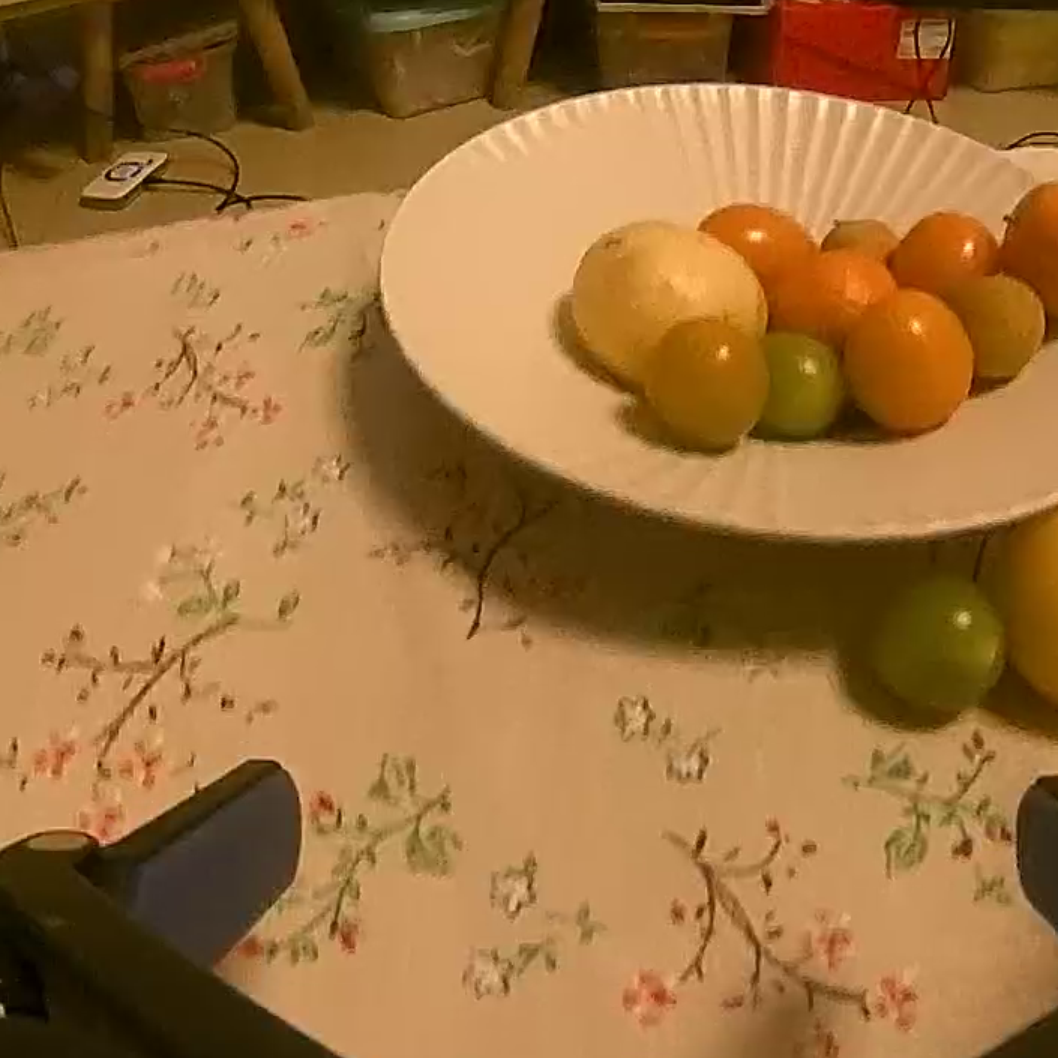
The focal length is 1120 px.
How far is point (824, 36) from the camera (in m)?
1.120
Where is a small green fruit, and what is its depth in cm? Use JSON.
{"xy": [937, 647], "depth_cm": 22.3}
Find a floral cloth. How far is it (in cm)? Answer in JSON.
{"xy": [92, 635], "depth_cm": 23.0}
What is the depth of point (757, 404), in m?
0.259
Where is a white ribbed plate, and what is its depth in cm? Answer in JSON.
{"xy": [545, 380], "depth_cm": 26.8}
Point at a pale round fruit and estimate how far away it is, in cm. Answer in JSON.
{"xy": [662, 290], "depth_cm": 26.9}
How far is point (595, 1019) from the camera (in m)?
0.183
